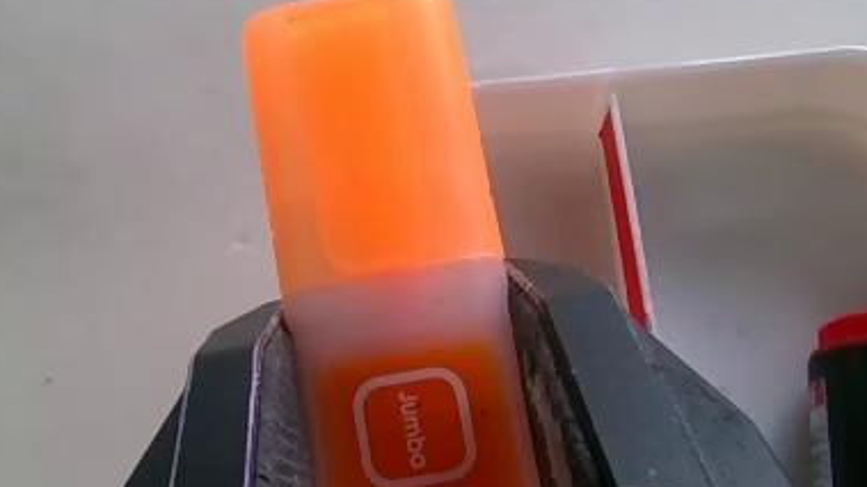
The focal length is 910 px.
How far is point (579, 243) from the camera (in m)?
0.14
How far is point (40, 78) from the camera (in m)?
0.18
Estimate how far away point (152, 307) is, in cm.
15.2
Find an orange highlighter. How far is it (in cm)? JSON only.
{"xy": [371, 120], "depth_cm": 9.5}
